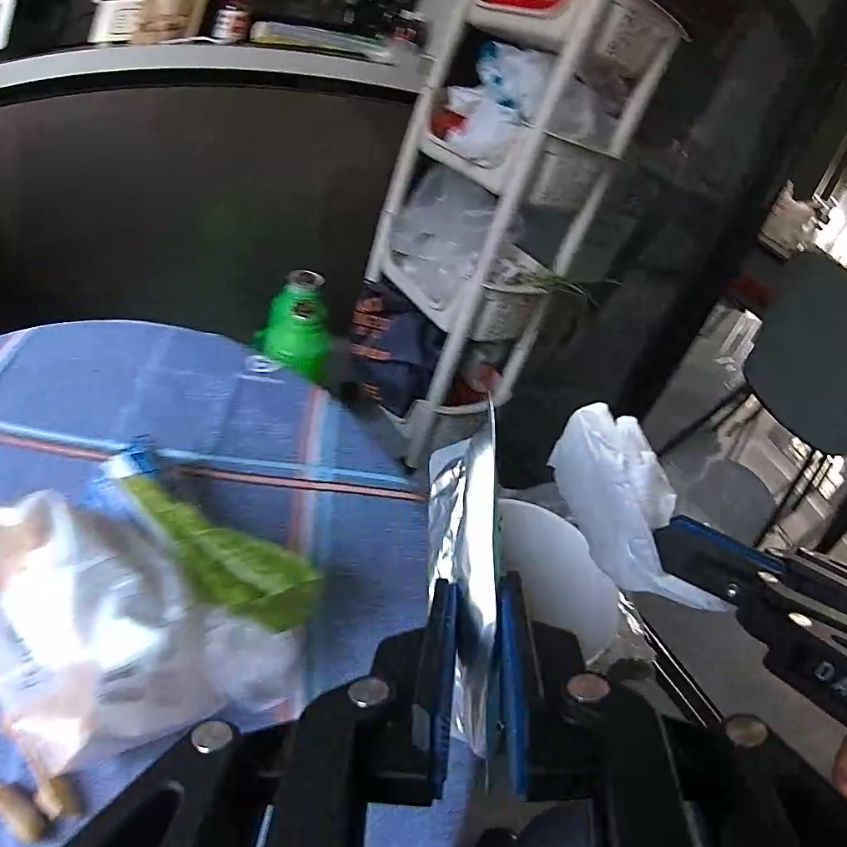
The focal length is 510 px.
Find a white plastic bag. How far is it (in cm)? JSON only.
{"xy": [615, 488], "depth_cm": 17.6}
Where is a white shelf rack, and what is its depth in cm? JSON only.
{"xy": [573, 168], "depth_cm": 73.6}
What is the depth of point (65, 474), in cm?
26.4
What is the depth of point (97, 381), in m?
0.33
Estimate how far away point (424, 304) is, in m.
0.96
